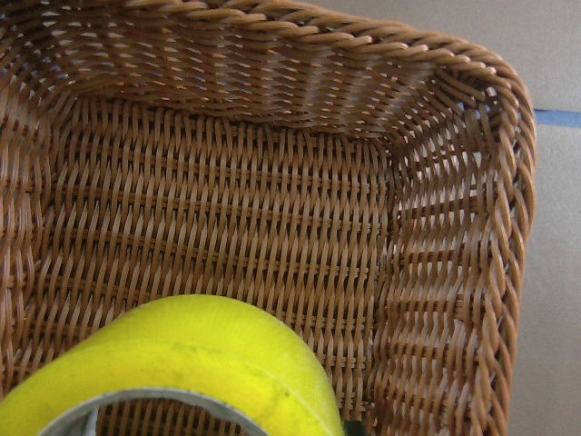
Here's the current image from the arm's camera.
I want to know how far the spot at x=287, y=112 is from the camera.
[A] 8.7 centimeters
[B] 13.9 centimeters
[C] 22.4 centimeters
[C]

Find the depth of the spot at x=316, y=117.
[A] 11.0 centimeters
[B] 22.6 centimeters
[B]

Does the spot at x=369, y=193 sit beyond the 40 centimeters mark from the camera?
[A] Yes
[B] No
[B]

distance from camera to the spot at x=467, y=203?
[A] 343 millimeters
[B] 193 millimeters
[B]

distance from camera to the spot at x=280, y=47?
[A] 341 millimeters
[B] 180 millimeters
[B]

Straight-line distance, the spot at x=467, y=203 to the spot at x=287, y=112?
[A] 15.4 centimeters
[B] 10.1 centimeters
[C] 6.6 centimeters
[B]

